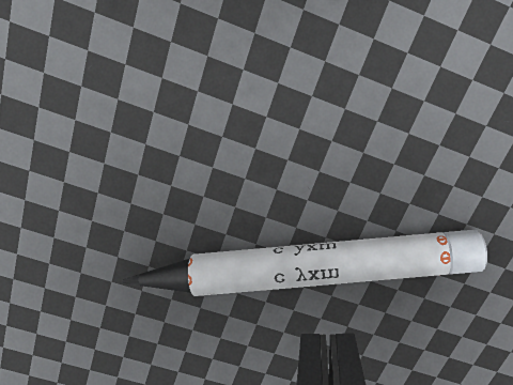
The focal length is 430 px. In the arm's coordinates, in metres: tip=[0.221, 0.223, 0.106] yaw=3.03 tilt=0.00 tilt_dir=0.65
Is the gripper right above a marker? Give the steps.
Marker: pixel (321, 264)
Spot straight below the gripper: (321, 275)
Error right in the image ≈ 0.000 m
Error up in the image ≈ 0.004 m
Image right, in the arm's axes = (cos(yaw), sin(yaw)) = (cos(3.03), sin(3.03)) = (-0.994, 0.111)
Image up, in the arm's axes = (-sin(yaw), cos(yaw)) = (-0.111, -0.994)
Move = error right × image right + error up × image up = 0.000 × (-0.994, 0.111) + 0.004 × (-0.111, -0.994) = (0.000, -0.004) m
Target = tip + move = (0.221, 0.223) + (0.000, -0.004) = (0.221, 0.219) m
Distance to move = √(0.000² + (-0.004)²) = 0.004 m
Lined up (within 0.02 m)? 0.004 < 0.02, so yes
